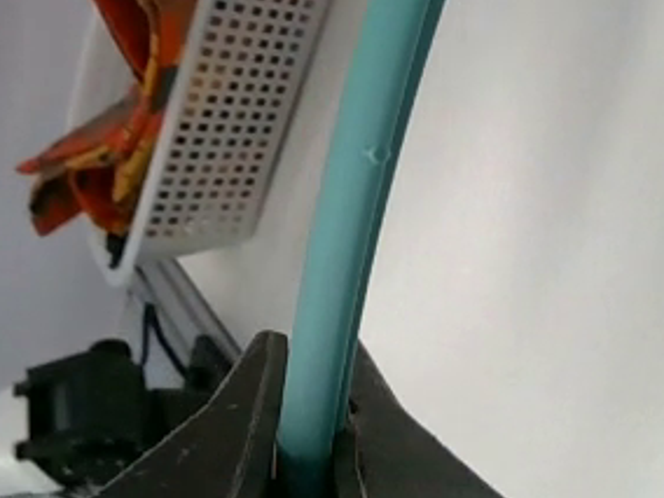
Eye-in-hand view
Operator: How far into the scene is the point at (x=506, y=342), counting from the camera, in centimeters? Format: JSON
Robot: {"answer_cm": 43.2}
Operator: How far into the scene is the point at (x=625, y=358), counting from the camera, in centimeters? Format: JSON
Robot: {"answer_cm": 36.8}
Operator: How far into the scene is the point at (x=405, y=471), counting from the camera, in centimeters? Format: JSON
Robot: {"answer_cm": 9.0}
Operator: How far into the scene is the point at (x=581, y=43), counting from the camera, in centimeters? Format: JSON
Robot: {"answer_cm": 40.6}
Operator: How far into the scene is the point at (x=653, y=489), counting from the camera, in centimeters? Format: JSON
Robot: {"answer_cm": 35.0}
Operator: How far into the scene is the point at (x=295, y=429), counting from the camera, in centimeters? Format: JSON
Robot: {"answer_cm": 9.9}
